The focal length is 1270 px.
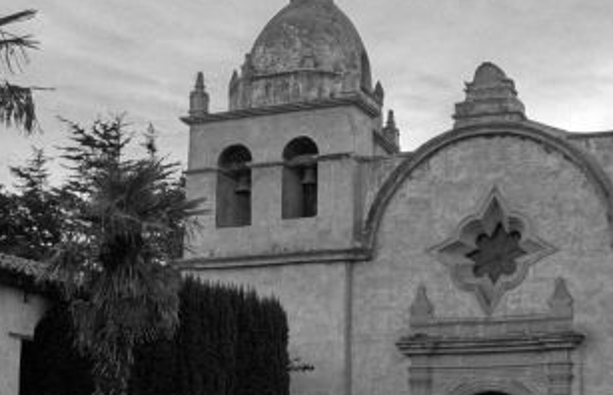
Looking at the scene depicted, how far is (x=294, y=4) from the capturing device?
97.8ft

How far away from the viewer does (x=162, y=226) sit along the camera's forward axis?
53.9ft

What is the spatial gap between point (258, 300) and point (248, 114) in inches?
212

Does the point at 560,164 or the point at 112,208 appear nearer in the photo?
the point at 112,208

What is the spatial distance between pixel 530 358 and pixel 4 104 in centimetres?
1420

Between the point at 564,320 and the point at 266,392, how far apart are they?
19.8ft

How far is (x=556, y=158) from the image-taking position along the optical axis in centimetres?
2595

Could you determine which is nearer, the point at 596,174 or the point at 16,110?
the point at 16,110

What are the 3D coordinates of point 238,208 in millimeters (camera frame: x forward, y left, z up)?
(29440, 1569, -257)

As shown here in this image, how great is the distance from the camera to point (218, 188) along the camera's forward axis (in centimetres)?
2888

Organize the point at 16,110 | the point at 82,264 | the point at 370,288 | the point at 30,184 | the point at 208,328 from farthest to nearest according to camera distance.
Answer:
the point at 30,184 → the point at 370,288 → the point at 208,328 → the point at 82,264 → the point at 16,110

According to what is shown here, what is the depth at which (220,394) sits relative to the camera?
73.4ft

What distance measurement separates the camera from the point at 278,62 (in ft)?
95.2

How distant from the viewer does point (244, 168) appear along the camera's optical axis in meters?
28.9

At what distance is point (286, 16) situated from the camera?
2939cm

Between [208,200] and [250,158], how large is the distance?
1.42 meters

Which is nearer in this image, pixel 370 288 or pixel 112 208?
pixel 112 208

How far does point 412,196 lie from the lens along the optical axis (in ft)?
88.4

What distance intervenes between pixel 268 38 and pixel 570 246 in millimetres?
8665

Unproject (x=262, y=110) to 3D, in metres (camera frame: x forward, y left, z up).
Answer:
(28.42, 0.98, 1.93)

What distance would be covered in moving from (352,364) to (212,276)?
13.0 feet

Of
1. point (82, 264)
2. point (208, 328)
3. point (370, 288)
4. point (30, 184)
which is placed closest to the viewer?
point (82, 264)

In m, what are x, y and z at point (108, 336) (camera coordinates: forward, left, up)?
(16.17, 2.52, -1.77)
